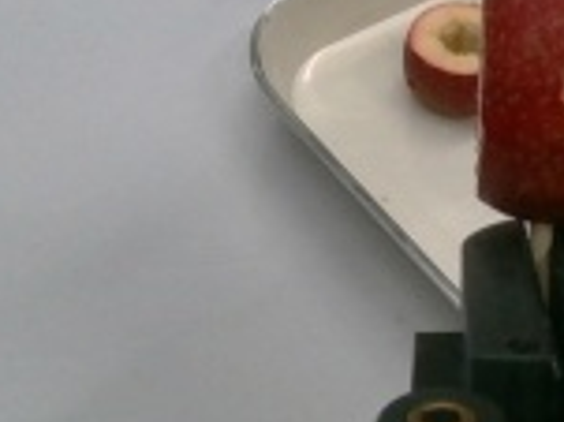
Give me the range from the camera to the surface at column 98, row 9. Around 0.244 m
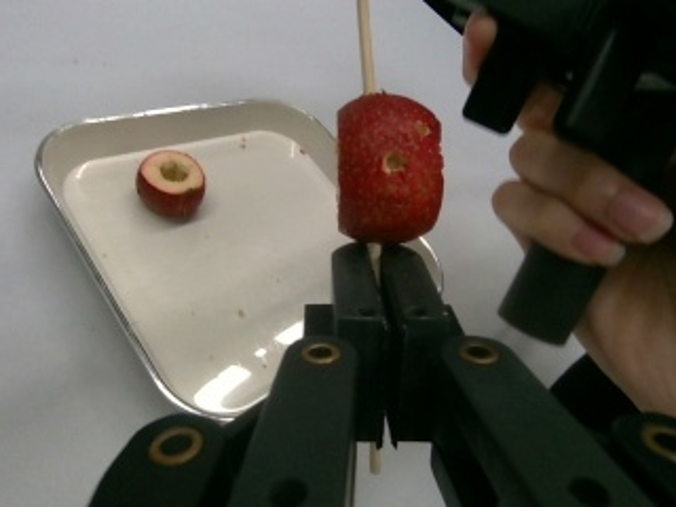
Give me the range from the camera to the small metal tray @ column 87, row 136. Around 0.200 m
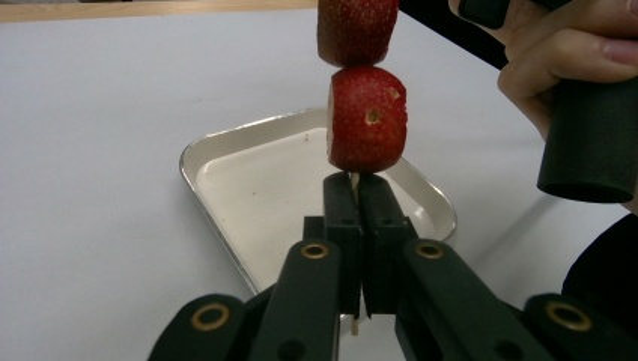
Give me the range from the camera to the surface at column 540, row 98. Around 0.131 m
